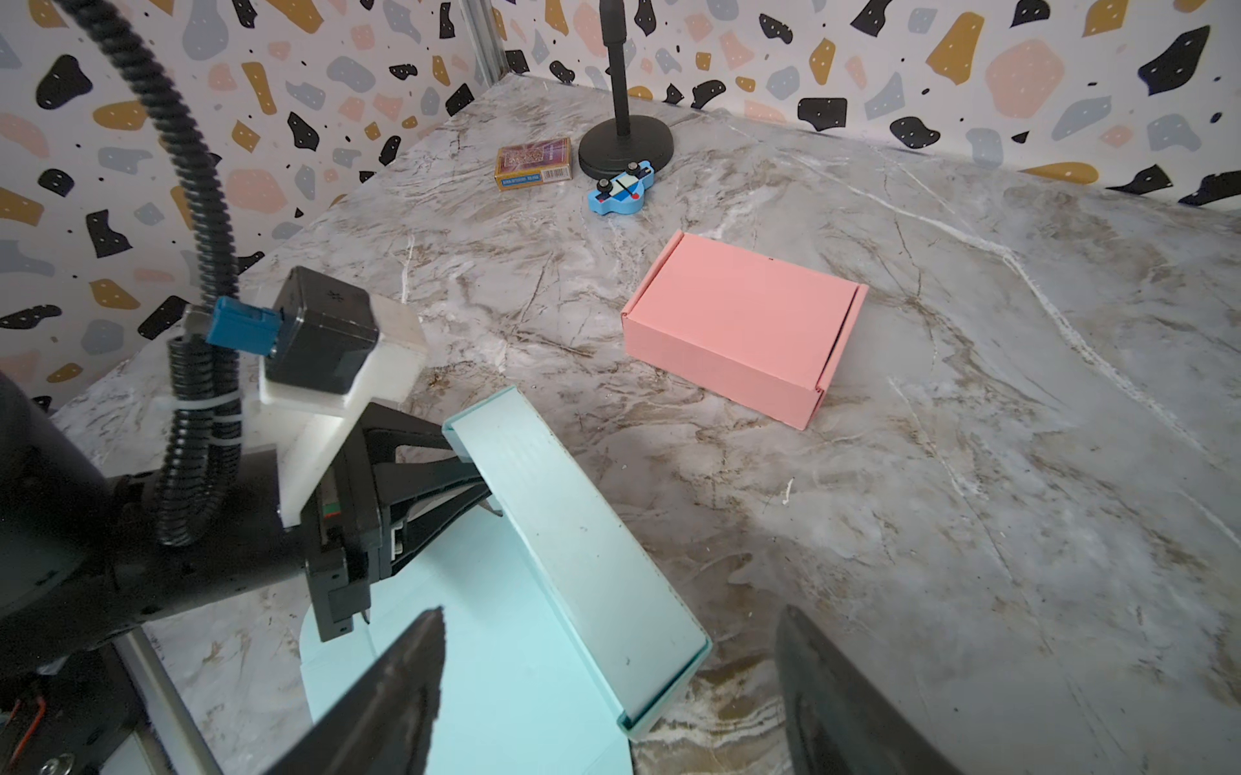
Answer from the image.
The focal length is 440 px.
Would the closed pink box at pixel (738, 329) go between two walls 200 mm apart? yep
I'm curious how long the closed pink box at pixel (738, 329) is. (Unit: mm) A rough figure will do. ~155 mm
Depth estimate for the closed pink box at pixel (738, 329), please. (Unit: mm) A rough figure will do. ~311 mm
